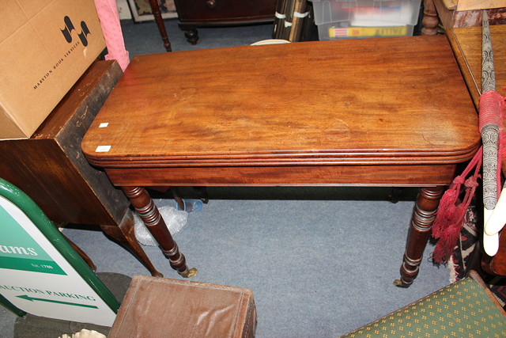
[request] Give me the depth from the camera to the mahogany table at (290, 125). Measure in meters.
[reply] about 1.33 m
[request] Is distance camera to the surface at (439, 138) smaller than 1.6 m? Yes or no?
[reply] yes
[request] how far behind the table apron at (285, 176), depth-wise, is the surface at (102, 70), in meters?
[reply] about 0.26 m
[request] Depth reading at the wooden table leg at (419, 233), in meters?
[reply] about 1.47 m
